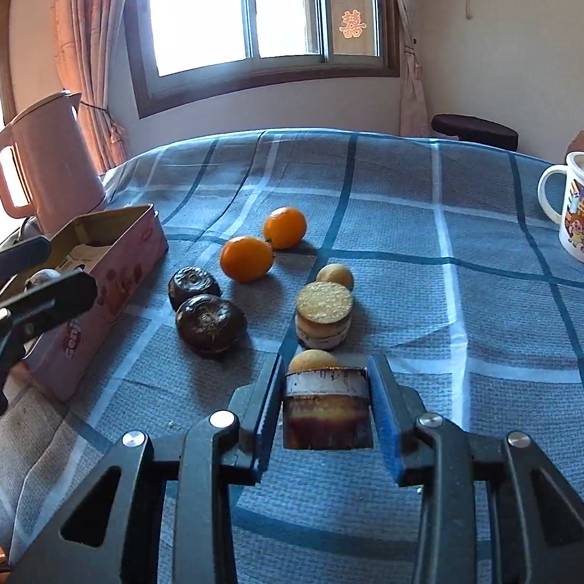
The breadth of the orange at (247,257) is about 4cm.
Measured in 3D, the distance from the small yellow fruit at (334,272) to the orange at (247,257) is 7cm.
